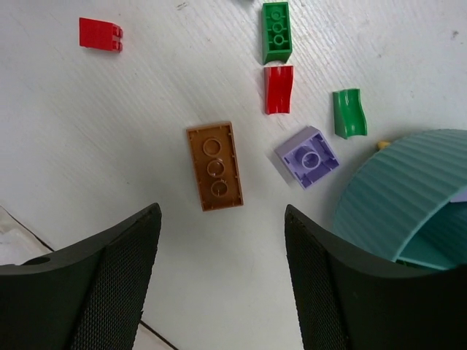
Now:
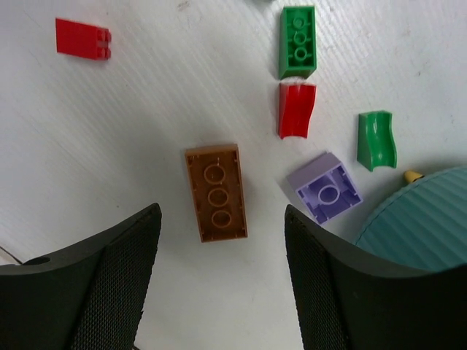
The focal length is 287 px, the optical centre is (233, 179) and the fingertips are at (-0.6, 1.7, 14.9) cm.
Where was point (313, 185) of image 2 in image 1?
[297, 154]
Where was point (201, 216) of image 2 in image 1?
[201, 187]
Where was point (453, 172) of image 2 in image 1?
[420, 136]
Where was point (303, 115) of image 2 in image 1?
[284, 93]
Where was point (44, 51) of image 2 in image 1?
[67, 47]
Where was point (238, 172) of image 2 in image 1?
[232, 145]
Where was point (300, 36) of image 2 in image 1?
[278, 26]
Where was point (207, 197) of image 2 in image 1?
[206, 168]
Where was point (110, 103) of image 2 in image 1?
[122, 90]
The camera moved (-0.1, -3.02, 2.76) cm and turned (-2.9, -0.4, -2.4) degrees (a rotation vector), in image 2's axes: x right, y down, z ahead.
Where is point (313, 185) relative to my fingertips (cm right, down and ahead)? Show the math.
Same point in image 1: (297, 154)
Lens distortion: small
With the camera's turn undone = (297, 154) rotated by (2.9, 0.4, 2.4) degrees = (301, 142)
Parallax in y = 142 − 185 = -43 px
Pixels from centre = 142 − 179 = -37 px
Depth = (focal length × move down − pixels from centre × move ahead) / parallax = (287 × (-3.02) − (-37) × 2.76) / (-43) = (-866.74 − (-102.12)) / (-43) = -764.62 / (-43) = 17.8 cm
Right of the camera = (x − centre x) × depth / focal length = (313 − 233) × 17.8 / 287 = 5.0 cm
Down from the camera = (y − centre y) × depth / focal length = (185 − 179) × 17.8 / 287 = 0.4 cm
From the fingertips = (right, down, depth) − fingertips = (5.0, 0.4, 17.8) − (-0.6, 1.7, 14.9) = (5.6, -1.3, 2.9) cm
Would the fingertips close on that exact spot? no
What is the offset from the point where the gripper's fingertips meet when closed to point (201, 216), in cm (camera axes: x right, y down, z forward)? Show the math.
Same point in image 1: (201, 187)
Lens distortion: small
With the camera's turn undone = (201, 187) rotated by (2.9, 0.4, 2.4) degrees = (203, 171)
Parallax in y = 171 − 216 = -45 px
Pixels from centre = 171 − 179 = -8 px
Depth = (focal length × move down − pixels from centre × move ahead) / parallax = (287 × (-3.02) − (-8) × 2.76) / (-45) = (-866.74 − (-22.08)) / (-45) = -844.66 / (-45) = 18.8 cm
Right of the camera = (x − centre x) × depth / focal length = (201 − 233) × 18.8 / 287 = -2.1 cm
Down from the camera = (y − centre y) × depth / focal length = (216 − 179) × 18.8 / 287 = 2.4 cm
From the fingertips = (right, down, depth) − fingertips = (-2.1, 2.4, 18.8) − (-0.6, 1.7, 14.9) = (-1.5, 0.7, 3.9) cm
Would the fingertips close on that exact spot? no
